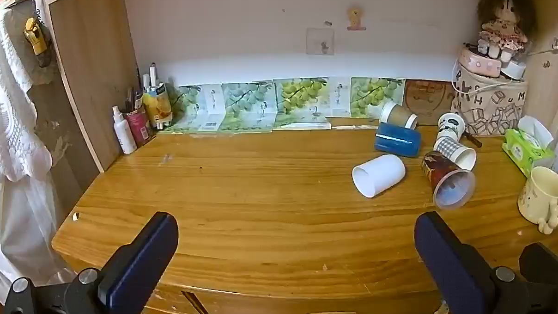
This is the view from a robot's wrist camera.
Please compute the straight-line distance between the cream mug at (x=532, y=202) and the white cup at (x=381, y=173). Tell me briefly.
Roughly 32.1 centimeters in a straight line.

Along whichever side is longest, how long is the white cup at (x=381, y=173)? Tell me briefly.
Looks like 10.1 centimeters.

